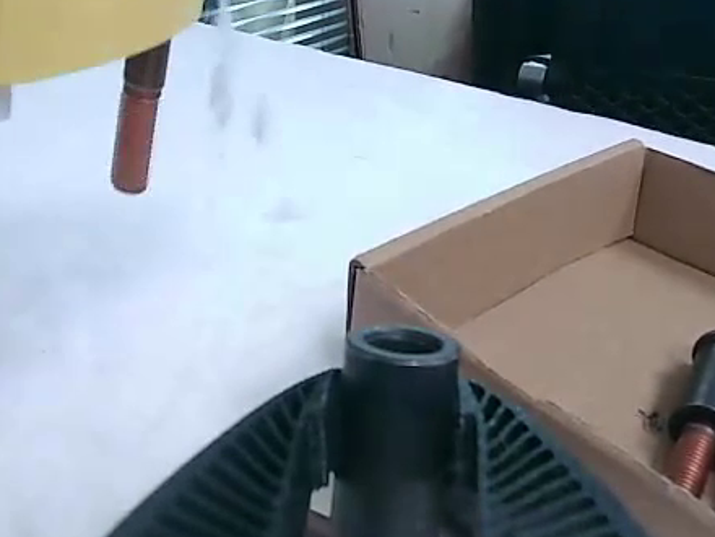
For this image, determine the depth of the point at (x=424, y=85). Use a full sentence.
Looking through the camera, the point at (x=424, y=85) is about 489 mm away.
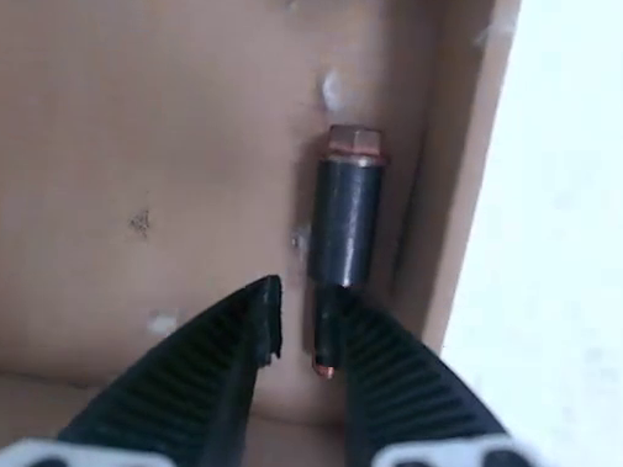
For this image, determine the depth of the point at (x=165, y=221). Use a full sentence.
Looking through the camera, the point at (x=165, y=221) is about 174 mm away.
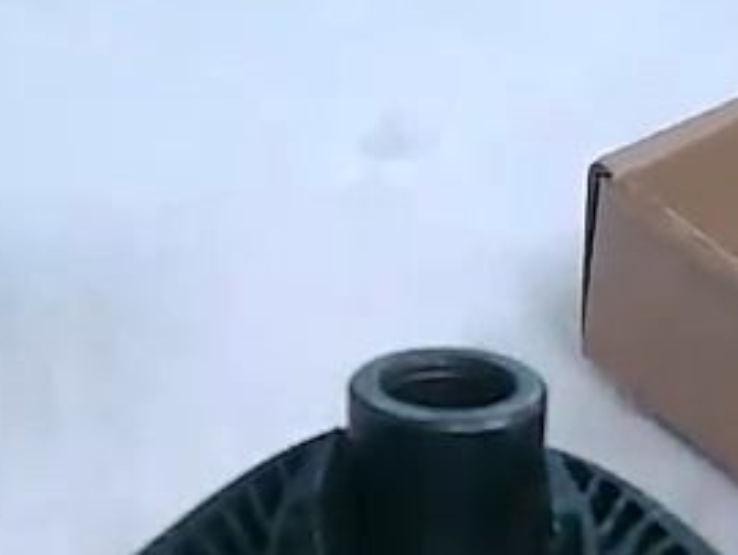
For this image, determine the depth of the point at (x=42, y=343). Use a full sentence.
Looking through the camera, the point at (x=42, y=343) is about 271 mm away.
